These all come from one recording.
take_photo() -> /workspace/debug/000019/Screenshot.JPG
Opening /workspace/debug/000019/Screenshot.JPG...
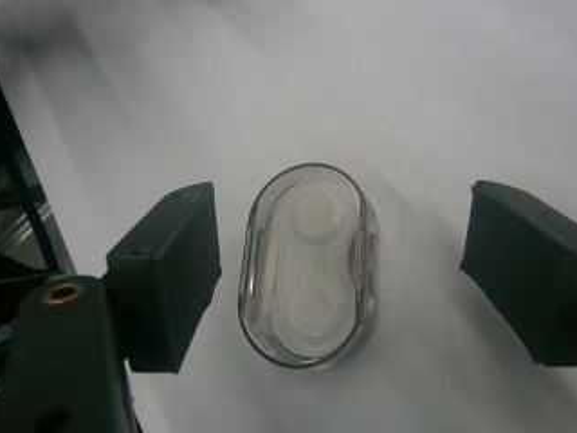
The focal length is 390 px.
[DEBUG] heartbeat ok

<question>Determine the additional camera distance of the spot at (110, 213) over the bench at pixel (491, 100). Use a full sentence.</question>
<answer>Relative to the bench at pixel (491, 100), the spot at (110, 213) is further back by 5.7 cm.</answer>
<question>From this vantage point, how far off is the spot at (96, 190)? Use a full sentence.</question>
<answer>The distance between the camera and the spot at (96, 190) comes out to 19.6 cm.</answer>
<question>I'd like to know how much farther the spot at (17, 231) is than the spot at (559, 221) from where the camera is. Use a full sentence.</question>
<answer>The additional distance from the camera to the spot at (17, 231), beyond the spot at (559, 221), is 107.4 cm.</answer>
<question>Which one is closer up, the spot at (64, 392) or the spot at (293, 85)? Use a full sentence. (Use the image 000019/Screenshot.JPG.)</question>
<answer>In the comparison between the spot at (64, 392) and the spot at (293, 85), the closer to the camera is the spot at (64, 392).</answer>
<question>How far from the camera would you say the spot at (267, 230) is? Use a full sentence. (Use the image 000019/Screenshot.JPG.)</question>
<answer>The depth of the spot at (267, 230) is 12.9 cm.</answer>
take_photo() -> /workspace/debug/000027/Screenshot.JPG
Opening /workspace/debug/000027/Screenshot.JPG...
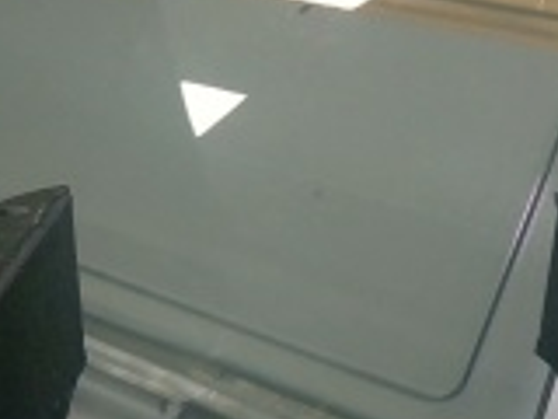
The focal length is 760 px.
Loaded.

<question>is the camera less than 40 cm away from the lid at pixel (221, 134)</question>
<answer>yep</answer>
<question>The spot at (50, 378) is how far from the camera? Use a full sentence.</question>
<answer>In camera coordinates, the spot at (50, 378) has a depth of 8.5 cm.</answer>
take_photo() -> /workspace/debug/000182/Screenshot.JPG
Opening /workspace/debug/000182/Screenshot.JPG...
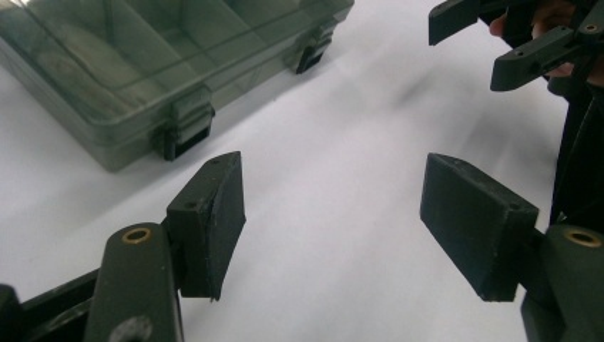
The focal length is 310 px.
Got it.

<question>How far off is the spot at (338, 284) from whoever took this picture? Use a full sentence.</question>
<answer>The camera sees the spot at (338, 284) at a depth of 17.3 cm.</answer>
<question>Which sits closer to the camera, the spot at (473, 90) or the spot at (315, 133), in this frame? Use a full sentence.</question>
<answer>Of the two, the spot at (473, 90) and the spot at (315, 133), the one nearest the camera is the spot at (315, 133).</answer>
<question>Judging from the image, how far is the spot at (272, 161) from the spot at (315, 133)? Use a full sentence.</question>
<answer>The spot at (272, 161) and the spot at (315, 133) sit about 4.2 cm from each other.</answer>
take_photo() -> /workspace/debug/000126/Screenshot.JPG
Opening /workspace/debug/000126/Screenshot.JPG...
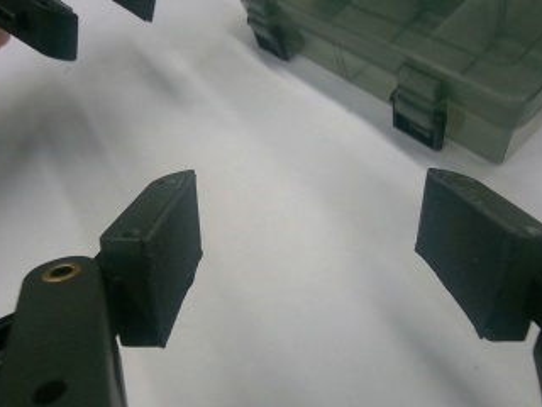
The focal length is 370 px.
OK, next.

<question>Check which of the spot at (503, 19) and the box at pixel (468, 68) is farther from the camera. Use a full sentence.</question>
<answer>Depth comparison of the spot at (503, 19) and the box at pixel (468, 68): the farther is the spot at (503, 19).</answer>
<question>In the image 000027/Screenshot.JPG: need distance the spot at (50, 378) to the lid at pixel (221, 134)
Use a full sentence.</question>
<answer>distance from the spot at (50, 378) to the lid at pixel (221, 134) is roughly 11.5 cm</answer>
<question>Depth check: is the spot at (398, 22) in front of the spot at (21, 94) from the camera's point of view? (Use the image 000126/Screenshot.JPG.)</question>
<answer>yep</answer>
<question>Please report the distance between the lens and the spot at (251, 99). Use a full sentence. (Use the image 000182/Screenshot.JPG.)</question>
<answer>The camera is separated from the spot at (251, 99) by 20.5 cm.</answer>
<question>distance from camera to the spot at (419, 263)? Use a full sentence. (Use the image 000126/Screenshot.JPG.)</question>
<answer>The spot at (419, 263) is at a depth of 15.4 cm.</answer>
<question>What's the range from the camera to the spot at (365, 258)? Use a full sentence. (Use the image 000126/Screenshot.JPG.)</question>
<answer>The distance from the camera to the spot at (365, 258) is 16.4 cm.</answer>
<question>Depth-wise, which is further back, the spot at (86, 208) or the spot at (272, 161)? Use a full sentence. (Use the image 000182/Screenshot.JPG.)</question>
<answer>Given the spot at (86, 208) and the spot at (272, 161), the farther one from the lens is the spot at (272, 161).</answer>
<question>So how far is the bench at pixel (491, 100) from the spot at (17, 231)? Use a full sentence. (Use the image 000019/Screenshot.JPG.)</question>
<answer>Between the bench at pixel (491, 100) and the spot at (17, 231), the distance is 131.5 cm.</answer>
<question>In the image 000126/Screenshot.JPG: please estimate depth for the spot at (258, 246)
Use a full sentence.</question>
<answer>The spot at (258, 246) appears at a camera distance of 18.7 cm.</answer>
